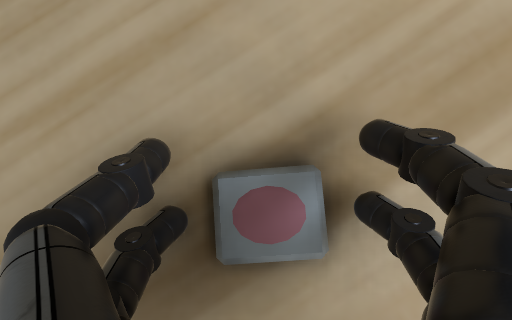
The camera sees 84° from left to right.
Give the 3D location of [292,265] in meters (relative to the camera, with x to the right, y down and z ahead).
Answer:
(0.021, 0.059, 0.160)

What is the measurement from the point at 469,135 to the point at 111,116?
0.213m

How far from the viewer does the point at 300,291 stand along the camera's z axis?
0.159m

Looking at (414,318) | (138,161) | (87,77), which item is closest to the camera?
(138,161)

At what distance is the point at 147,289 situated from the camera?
6.41 inches

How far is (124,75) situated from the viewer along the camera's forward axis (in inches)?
7.04

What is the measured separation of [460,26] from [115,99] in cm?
21.5

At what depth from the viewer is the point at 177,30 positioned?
18.0 centimetres

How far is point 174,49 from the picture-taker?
0.588 ft

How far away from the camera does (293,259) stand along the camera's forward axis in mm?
150

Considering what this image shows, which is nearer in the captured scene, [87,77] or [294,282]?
[294,282]

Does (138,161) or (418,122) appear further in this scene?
(418,122)

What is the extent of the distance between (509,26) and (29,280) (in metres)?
0.248

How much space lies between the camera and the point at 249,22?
17.9cm

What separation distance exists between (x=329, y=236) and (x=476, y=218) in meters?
0.106

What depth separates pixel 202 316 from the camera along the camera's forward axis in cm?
16.0

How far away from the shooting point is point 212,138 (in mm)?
171

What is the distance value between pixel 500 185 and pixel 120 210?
0.106 meters

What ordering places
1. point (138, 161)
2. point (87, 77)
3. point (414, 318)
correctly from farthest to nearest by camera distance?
1. point (87, 77)
2. point (414, 318)
3. point (138, 161)

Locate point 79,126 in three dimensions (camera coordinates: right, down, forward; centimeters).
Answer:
(-10.9, -2.1, 17.6)

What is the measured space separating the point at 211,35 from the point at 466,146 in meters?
0.165

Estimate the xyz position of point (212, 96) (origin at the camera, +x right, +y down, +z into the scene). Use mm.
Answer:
(-27, -39, 174)
